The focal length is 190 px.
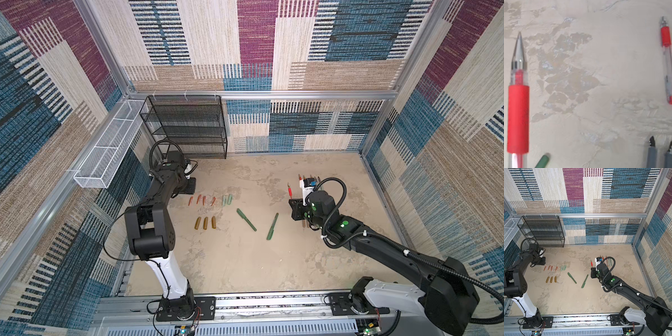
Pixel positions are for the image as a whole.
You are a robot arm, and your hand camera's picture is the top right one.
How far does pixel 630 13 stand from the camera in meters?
0.37

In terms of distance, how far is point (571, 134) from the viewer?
280 mm

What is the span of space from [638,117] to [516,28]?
0.27 metres

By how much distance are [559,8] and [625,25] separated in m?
0.13

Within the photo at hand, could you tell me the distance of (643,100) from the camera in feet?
0.98

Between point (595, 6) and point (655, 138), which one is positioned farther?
point (595, 6)

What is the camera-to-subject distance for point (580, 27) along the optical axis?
369 mm

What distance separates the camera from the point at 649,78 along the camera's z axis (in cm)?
31.5

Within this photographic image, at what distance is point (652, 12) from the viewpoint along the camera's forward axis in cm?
37.0

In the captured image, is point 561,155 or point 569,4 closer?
point 561,155

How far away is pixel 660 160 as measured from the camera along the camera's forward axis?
0.27 metres

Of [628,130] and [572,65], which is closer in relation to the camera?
[628,130]

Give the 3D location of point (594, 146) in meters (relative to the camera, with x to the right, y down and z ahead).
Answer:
(0.006, 0.077, 0.272)

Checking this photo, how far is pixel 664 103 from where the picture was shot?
29.8 centimetres

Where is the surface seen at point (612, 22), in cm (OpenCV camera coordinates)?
(3.6, -9.9, 36.8)

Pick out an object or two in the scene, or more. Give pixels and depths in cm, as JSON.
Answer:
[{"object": "red pen", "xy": [517, 120], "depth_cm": 8.4}]

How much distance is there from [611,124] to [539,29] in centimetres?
21.5

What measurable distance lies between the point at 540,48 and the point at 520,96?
0.922ft
